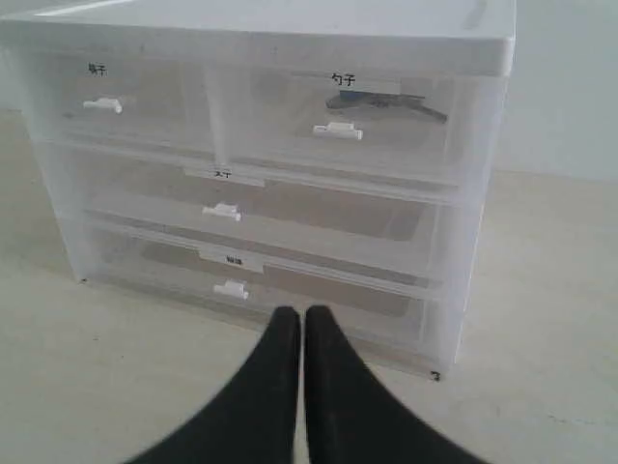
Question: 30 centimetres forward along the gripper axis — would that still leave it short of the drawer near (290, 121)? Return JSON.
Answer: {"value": false}

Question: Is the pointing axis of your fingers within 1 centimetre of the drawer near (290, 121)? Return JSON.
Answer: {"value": false}

